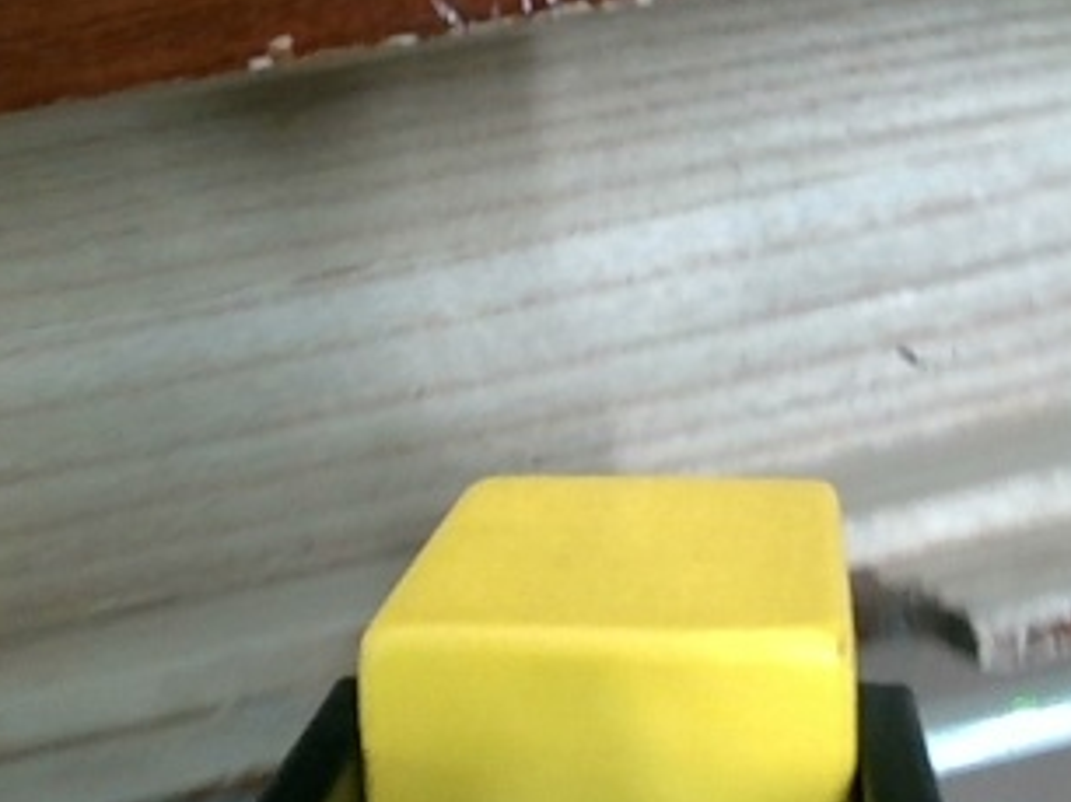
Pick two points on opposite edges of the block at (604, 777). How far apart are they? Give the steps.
True size ≈ 4.8 cm
Edge pixels: (365, 777), (852, 777)
Apparent size = 852 − 365 = 487 px
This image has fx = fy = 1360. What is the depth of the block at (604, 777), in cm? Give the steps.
Depth = focal length × true size / apparent size = 1360 × 4.8 / 487 = 13.4 cm
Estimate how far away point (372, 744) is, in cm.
13.4
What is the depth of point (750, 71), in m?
0.27
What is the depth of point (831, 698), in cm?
13.3
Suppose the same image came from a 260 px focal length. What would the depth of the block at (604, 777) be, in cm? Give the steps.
Depth = focal length × true size / apparent size = 260 × 4.8 / 487 = 2.6 cm
